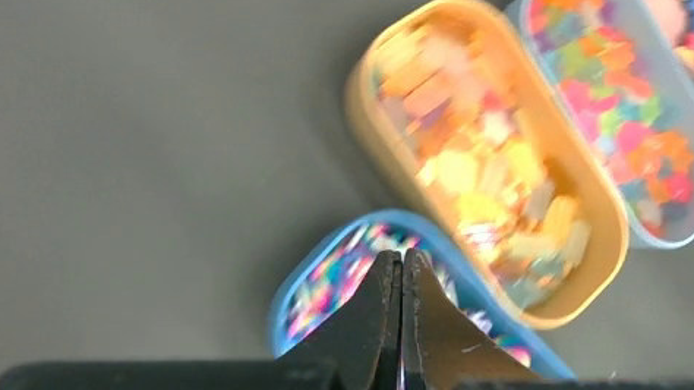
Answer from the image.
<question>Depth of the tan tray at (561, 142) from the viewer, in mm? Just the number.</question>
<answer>348</answer>
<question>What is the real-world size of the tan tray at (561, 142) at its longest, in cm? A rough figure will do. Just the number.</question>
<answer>19</answer>
